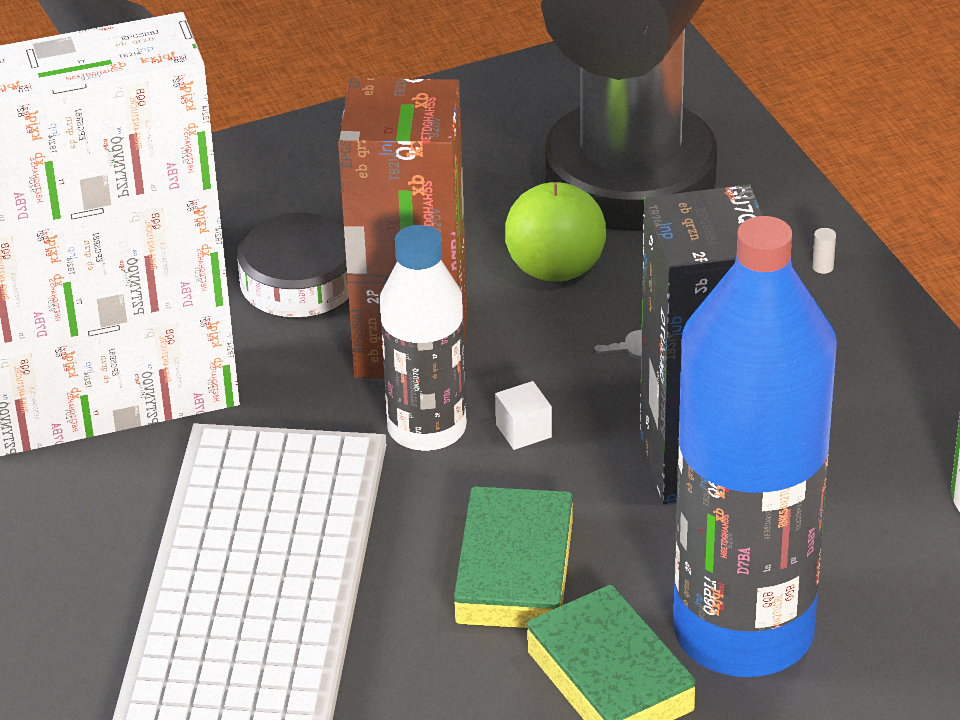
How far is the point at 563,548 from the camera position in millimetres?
1807

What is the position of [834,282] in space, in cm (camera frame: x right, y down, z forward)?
(25.2, -5.5, 204.0)

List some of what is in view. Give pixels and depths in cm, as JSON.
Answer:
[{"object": "box", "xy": [397, 191], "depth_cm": 186.5}, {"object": "can", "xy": [294, 265], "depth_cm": 201.2}]

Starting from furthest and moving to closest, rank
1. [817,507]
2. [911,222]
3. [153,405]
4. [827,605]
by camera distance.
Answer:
[911,222] > [153,405] > [827,605] > [817,507]

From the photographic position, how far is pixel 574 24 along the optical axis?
199.8cm

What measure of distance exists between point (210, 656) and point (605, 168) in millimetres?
529

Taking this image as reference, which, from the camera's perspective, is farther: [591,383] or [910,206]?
[910,206]

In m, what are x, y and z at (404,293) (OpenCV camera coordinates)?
(-0.048, -0.043, 1.840)

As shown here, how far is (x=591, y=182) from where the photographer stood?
2.077 meters

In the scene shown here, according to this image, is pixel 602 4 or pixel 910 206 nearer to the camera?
pixel 602 4

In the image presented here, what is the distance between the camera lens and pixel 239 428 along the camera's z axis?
1916 millimetres

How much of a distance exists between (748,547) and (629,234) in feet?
1.489

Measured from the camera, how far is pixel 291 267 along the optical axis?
201.1cm

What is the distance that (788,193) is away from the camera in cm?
211.9

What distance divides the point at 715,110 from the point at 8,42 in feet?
4.980

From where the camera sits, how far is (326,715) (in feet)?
5.643

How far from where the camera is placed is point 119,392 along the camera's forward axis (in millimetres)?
1916

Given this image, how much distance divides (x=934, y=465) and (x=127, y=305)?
0.540 meters
